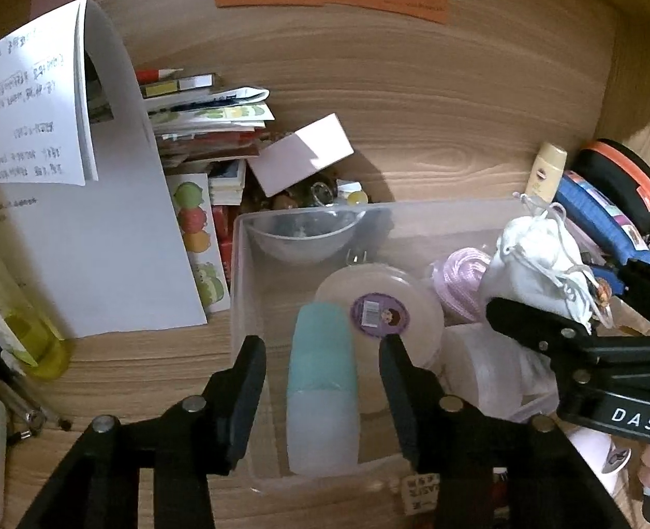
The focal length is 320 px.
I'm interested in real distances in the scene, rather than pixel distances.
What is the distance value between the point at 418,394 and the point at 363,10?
282 mm

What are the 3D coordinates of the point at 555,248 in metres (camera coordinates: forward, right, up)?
(0.130, 0.116, 0.008)

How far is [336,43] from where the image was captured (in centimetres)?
22.4

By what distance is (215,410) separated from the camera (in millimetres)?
76

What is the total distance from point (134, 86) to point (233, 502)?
0.679 ft

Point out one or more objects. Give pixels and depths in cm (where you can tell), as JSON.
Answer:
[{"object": "clear plastic bin", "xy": [241, 301]}, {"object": "round white tape roll", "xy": [379, 311], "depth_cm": 15.1}, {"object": "small clear bowl", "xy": [304, 239]}, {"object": "pouch", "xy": [531, 259], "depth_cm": 12.8}, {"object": "teal-capped bottle", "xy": [322, 384], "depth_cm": 10.1}, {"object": "orange-rimmed case", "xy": [624, 182]}]

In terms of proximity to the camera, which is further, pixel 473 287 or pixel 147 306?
pixel 473 287

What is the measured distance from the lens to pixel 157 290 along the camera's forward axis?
0.19m

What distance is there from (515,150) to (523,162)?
1.08 inches

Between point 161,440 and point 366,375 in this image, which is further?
point 366,375

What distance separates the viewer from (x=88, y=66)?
0.09m

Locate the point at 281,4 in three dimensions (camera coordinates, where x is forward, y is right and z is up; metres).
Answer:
(0.192, -0.035, 0.209)

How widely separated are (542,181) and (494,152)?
7.5 centimetres

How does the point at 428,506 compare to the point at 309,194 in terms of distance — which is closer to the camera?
the point at 428,506

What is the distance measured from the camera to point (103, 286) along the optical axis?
0.18m

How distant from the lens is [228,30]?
0.20 metres

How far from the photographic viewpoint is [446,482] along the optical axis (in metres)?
0.05

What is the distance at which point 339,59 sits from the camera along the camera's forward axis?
23.4cm
